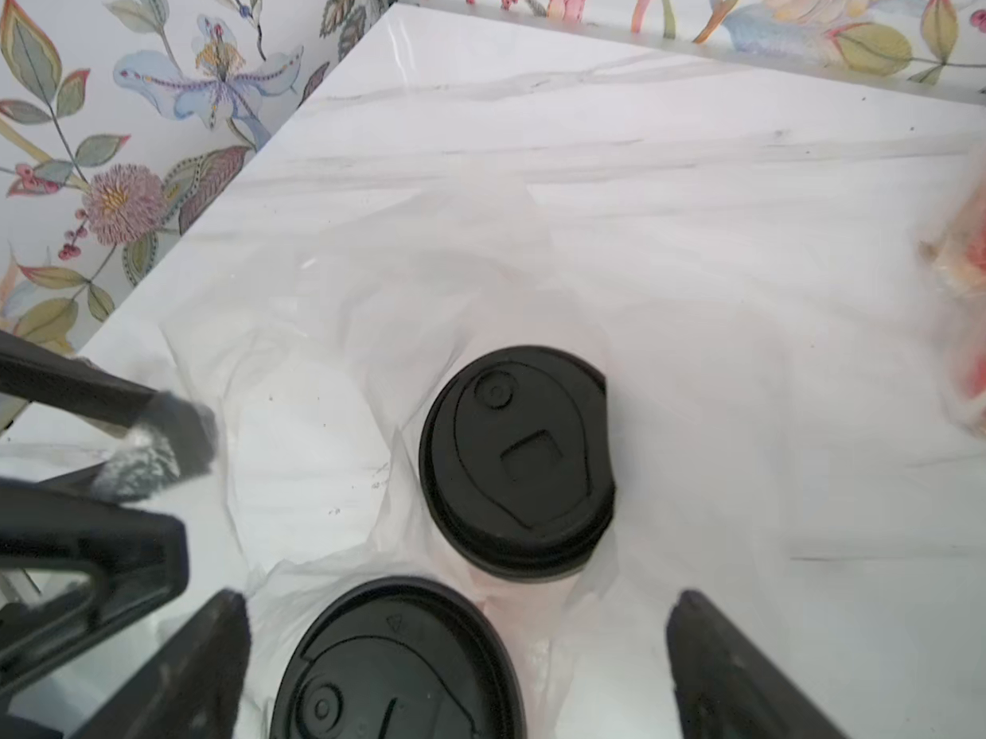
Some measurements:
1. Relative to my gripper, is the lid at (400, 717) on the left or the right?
left
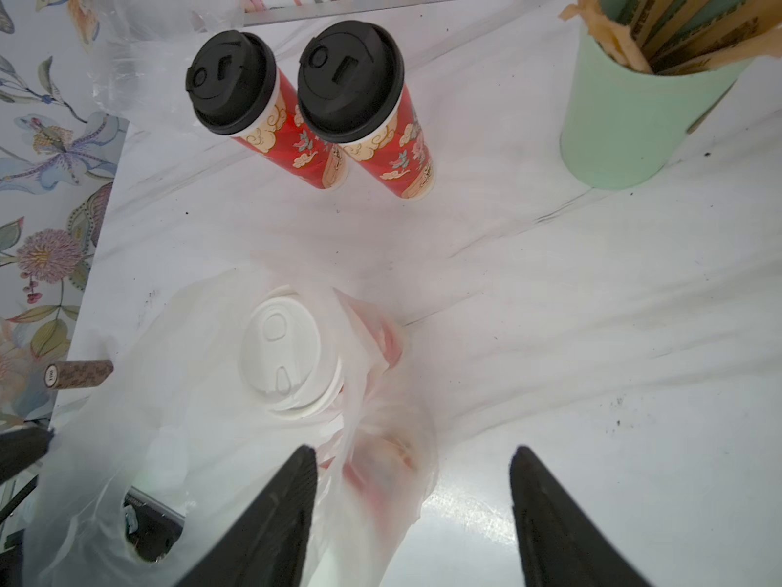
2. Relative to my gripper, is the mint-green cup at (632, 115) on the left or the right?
right
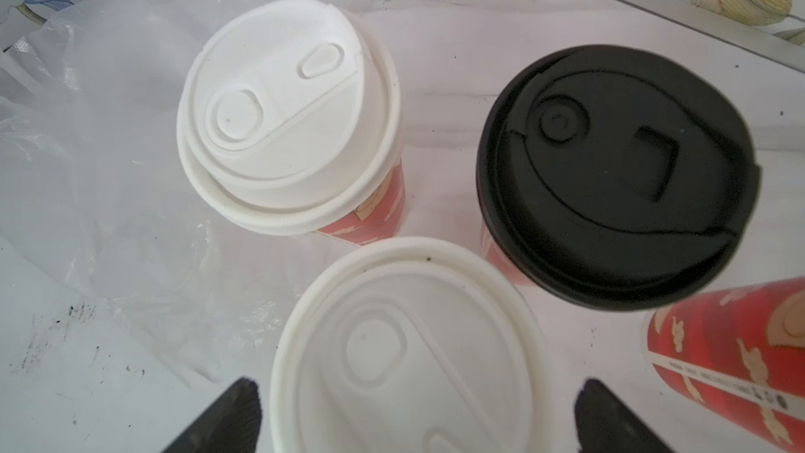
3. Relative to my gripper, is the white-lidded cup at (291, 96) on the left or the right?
left
